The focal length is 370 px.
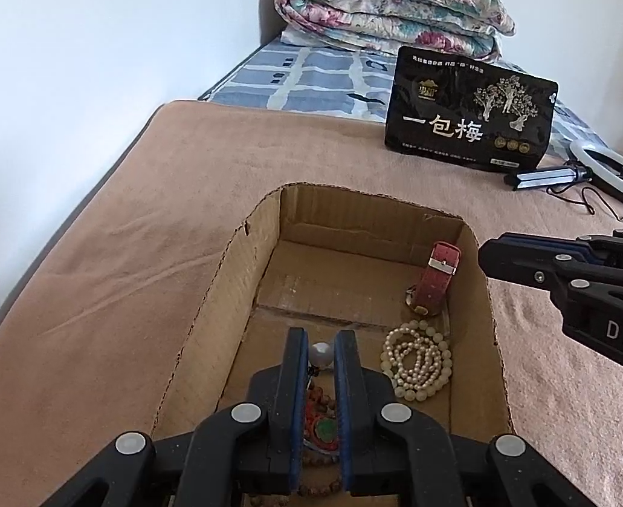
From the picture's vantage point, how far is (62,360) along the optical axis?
23.1 centimetres

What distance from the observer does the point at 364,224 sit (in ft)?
1.046

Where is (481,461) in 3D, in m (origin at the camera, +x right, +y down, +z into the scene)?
(0.037, 0.046, 0.067)

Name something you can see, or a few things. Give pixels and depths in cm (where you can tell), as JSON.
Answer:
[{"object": "red-strapped watch", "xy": [437, 275], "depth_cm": 25.0}, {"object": "folded tripod", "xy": [619, 178]}, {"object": "black snack bag", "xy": [468, 118], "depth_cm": 45.0}, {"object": "folded floral quilt", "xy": [389, 3], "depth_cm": 91.4}, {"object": "pearl necklace", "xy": [416, 360]}, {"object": "open cardboard box", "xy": [220, 299], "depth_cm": 23.1}]

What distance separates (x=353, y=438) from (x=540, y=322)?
11.71 inches

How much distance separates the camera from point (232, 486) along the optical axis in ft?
0.199

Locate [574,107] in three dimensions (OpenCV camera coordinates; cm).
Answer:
(130.4, -71.6, 141.1)

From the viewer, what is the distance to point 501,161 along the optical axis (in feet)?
1.560

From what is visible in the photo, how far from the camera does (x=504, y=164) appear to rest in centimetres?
47.8

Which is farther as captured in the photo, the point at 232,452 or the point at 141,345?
the point at 141,345

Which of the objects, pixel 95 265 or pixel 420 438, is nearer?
pixel 420 438

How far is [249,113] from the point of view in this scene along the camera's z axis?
0.542m

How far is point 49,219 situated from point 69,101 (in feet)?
0.431

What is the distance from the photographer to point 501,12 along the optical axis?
842 millimetres

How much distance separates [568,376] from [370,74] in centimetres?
78.2

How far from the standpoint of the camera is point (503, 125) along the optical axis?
1.460ft

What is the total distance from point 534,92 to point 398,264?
330 mm

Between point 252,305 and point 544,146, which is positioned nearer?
point 252,305
